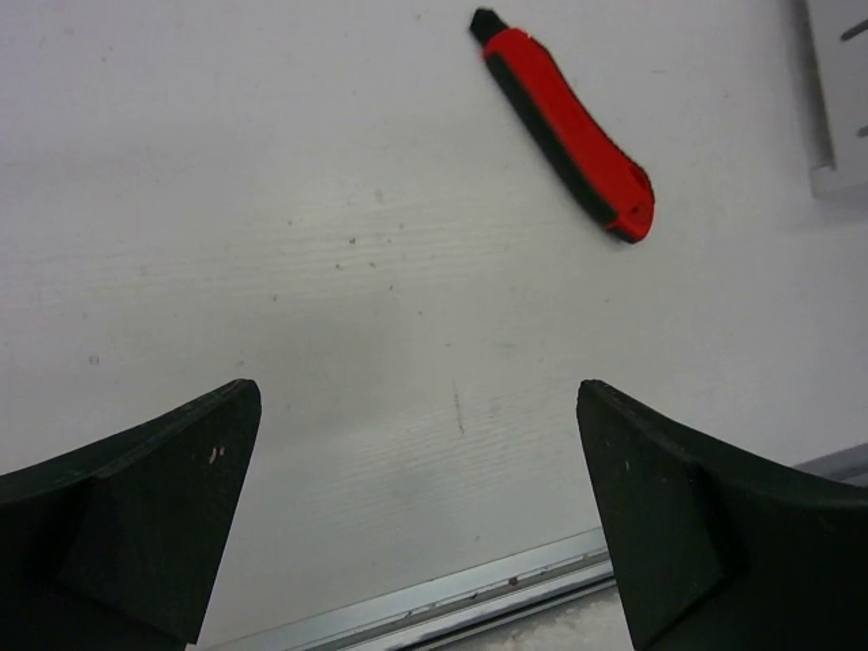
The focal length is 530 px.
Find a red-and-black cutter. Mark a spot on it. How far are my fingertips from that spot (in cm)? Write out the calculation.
Where the fingertips would meet: at (416, 391), depth ≈ 14.9 cm
Red-and-black cutter: at (610, 186), depth ≈ 30.1 cm
Ahead = object depth - fingertip depth = 30.1 - 14.9 = 15.2 cm
Right of the fingertips ≈ 10.5 cm
Down from the fingertips ≈ -10.0 cm
Total distance = sqrt(ahead^2 + right^2 + down^2) = sqrt(15.2^2 + 10.5^2 + (-10.0)^2) = 21.0 cm
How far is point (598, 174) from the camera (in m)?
0.30
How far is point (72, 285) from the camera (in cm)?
23.9
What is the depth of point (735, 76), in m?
0.36
